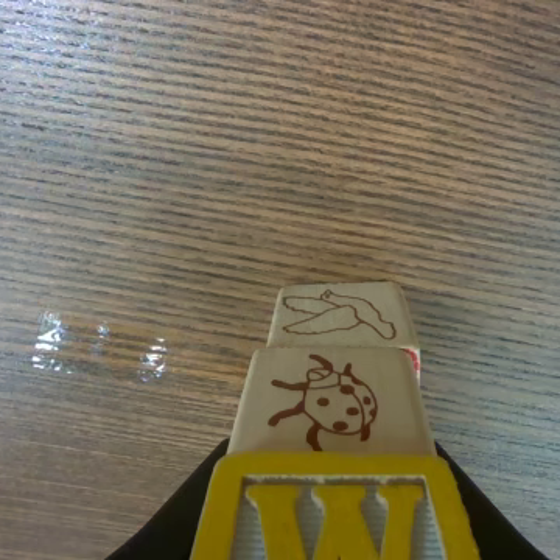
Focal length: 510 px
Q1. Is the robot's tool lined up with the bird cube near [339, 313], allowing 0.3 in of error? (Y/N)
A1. N

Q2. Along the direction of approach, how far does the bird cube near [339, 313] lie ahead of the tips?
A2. approx. 2.2 cm

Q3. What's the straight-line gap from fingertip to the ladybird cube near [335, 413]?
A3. approx. 2.5 cm

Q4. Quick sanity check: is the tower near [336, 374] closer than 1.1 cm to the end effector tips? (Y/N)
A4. N

